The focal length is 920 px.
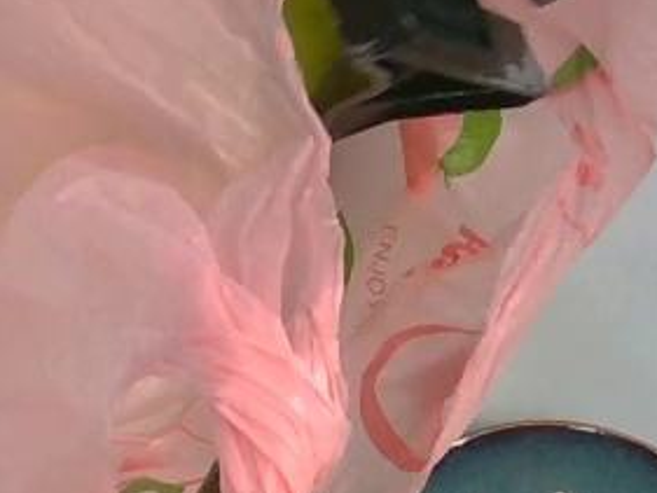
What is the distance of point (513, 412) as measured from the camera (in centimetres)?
39.0

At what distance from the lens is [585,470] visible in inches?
14.65

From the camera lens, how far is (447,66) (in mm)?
237

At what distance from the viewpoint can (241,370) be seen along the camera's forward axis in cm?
11.2

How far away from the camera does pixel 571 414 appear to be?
39.7cm

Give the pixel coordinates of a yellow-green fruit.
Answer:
(319,1)

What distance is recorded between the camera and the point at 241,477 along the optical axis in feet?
0.353

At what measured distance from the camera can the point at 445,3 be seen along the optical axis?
22.3cm

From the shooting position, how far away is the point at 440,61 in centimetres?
23.2
